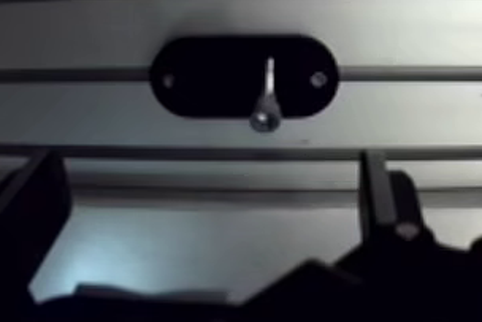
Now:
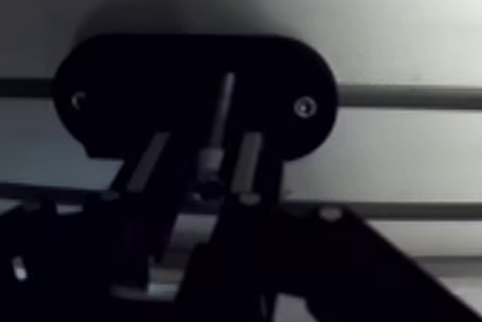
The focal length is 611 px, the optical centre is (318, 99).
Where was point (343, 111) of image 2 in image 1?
[342, 84]
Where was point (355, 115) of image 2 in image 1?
[350, 86]
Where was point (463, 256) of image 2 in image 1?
[429, 188]
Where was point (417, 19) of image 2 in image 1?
[389, 22]
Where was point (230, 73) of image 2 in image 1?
[270, 59]
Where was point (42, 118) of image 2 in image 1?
[138, 96]
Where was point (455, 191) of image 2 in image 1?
[420, 138]
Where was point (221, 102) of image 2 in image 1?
[268, 75]
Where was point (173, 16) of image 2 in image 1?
[233, 24]
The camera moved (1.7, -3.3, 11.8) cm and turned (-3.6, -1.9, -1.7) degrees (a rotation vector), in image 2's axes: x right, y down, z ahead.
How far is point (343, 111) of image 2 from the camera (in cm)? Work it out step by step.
Match in image 1: (342, 84)
Lens distortion: small
With the camera's turn undone = (342, 84) rotated by (3.6, 1.9, 1.7) degrees = (363, 46)
Shift in y = 46 − 111 = -65 px
Pixels from centre = 46 − 99 = -53 px
Depth = (focal length × move down − pixels from centre × move ahead) ÷ shift = (611 × (-3.3) − (-53) × 11.8) ÷ (-65) = (-2016.3 − (-625.4)) ÷ (-65) = -1390.9 ÷ (-65) = 21.4 cm
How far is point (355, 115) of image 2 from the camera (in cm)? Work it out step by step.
Match in image 1: (350, 86)
Lens distortion: small
With the camera's turn undone = (350, 86) rotated by (3.6, 1.9, 1.7) degrees = (371, 49)
Shift in y = 49 − 115 = -66 px
Pixels from centre = 49 − 99 = -50 px
Depth = (focal length × move down − pixels from centre × move ahead) ÷ shift = (611 × (-3.3) − (-50) × 11.8) ÷ (-66) = (-2016.3 − (-590)) ÷ (-66) = -1426.3 ÷ (-66) = 21.6 cm
